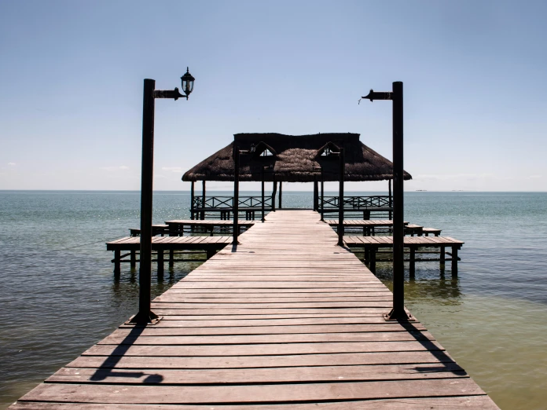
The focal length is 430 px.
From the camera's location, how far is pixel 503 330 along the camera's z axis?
753 centimetres

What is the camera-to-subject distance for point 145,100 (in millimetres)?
4053

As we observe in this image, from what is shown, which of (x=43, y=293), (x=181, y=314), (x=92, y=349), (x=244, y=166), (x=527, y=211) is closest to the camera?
(x=92, y=349)

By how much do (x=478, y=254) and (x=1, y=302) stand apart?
1654 cm

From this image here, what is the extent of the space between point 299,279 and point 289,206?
219 ft

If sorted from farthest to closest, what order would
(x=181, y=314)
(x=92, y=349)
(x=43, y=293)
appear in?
(x=43, y=293) > (x=181, y=314) > (x=92, y=349)

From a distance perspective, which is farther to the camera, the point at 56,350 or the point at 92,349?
the point at 56,350

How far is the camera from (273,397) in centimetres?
249

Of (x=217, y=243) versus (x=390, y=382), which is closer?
(x=390, y=382)

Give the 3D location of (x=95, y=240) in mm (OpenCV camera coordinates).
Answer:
(-9485, 1906, 23142)

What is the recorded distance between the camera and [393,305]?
4017 mm

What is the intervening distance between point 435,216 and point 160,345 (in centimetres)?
4957

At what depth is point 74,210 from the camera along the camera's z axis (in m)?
65.2

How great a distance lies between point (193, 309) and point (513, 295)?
8942 millimetres

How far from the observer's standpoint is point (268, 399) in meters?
2.47

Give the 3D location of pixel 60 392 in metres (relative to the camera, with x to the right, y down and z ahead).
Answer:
(-1.25, 1.10, 2.55)

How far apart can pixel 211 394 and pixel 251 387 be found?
0.24 meters

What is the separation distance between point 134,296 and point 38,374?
4.52 m

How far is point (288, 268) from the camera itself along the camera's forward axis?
6.39 metres

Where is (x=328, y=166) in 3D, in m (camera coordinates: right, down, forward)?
(3.23, -2.22, 25.26)

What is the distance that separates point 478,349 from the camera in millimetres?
6537

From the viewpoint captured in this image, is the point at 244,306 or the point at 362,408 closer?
the point at 362,408

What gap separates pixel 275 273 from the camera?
598 cm
